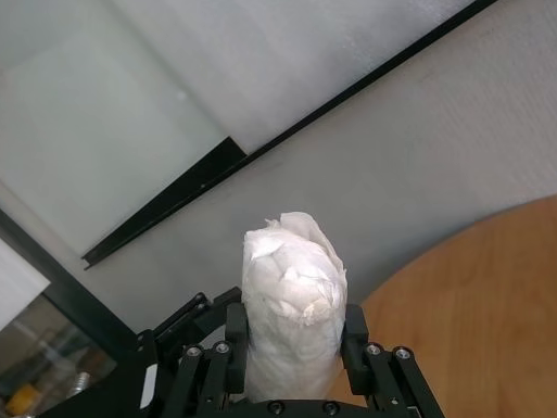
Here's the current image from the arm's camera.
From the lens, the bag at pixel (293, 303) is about 14 cm away.
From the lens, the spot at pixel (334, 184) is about 70 cm away.
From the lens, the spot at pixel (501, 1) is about 41 cm away.
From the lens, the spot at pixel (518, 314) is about 42 cm away.
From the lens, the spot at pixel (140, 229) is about 121 cm away.
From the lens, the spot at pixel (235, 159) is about 76 cm away.
